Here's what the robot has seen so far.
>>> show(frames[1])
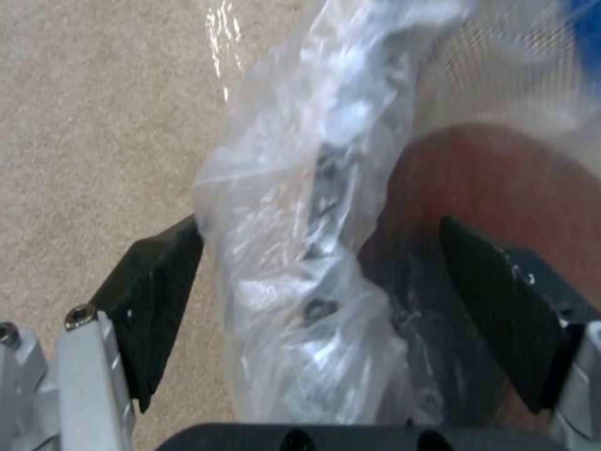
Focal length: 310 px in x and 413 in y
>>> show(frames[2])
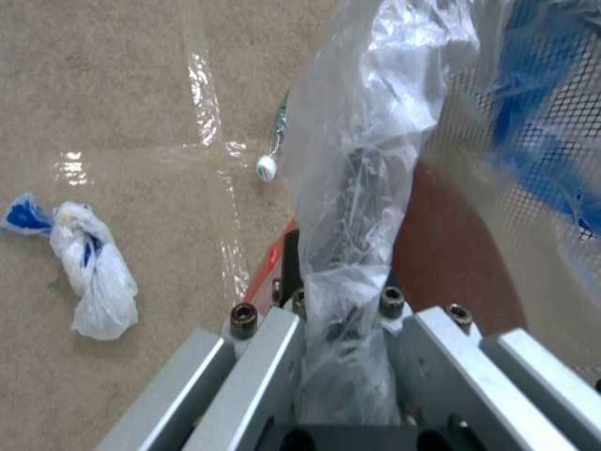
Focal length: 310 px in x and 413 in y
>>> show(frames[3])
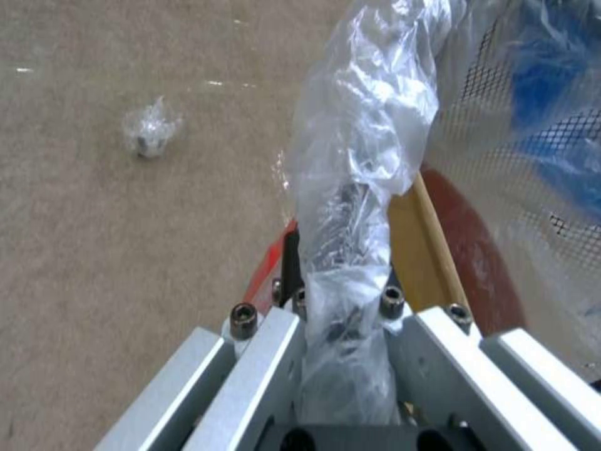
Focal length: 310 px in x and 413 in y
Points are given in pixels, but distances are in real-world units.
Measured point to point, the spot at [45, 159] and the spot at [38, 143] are 2.8 cm apart.
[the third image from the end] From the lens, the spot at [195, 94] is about 37.0 cm away.
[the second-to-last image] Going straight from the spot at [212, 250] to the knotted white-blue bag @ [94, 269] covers 15.1 cm.
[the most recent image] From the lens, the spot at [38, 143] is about 49.4 cm away.
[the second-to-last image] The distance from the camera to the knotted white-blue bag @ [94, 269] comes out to 37.2 cm.
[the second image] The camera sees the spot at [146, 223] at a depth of 44.4 cm.
